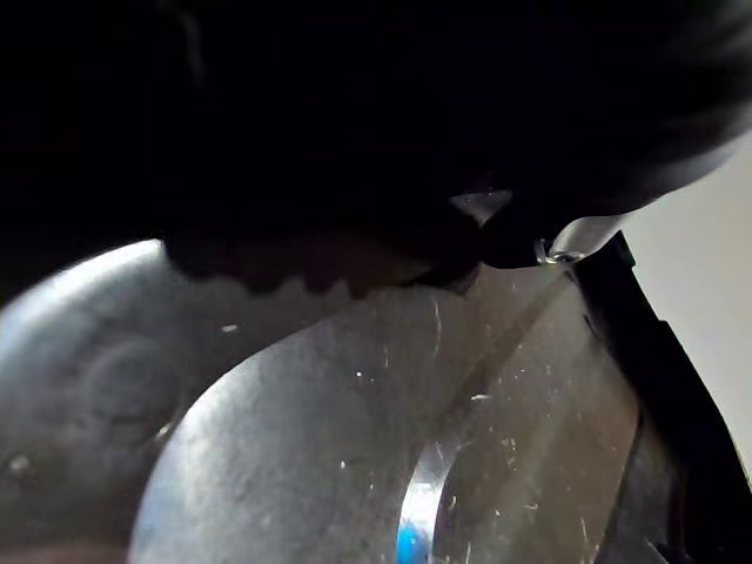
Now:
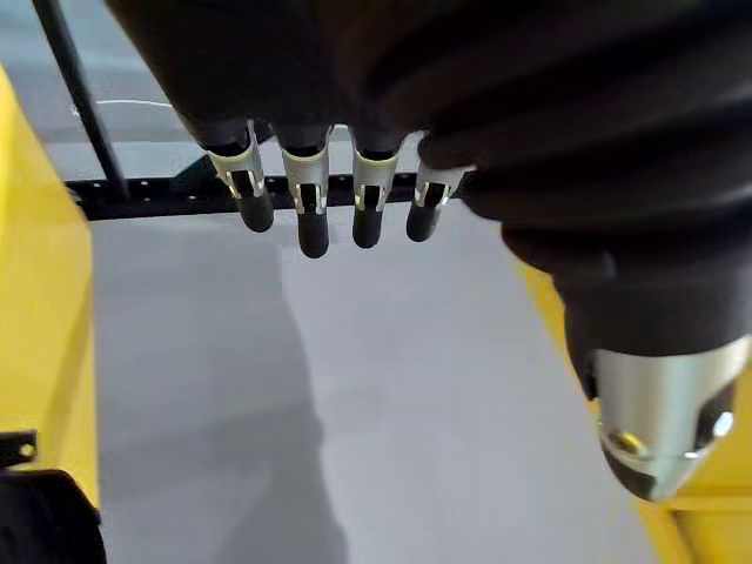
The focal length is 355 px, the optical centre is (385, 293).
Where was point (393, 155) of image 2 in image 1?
moved
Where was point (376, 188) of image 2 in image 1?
moved
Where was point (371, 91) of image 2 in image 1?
on the gripper
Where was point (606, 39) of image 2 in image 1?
on the gripper
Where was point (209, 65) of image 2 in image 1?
on the gripper
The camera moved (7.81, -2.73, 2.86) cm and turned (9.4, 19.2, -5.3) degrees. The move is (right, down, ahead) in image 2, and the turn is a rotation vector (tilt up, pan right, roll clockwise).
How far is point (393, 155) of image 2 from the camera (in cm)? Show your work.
Match in image 1: it moved, so can't triangulate
Depth ~ 13.2 cm
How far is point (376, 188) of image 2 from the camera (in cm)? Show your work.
Match in image 1: it moved, so can't triangulate
Depth ~ 20.6 cm
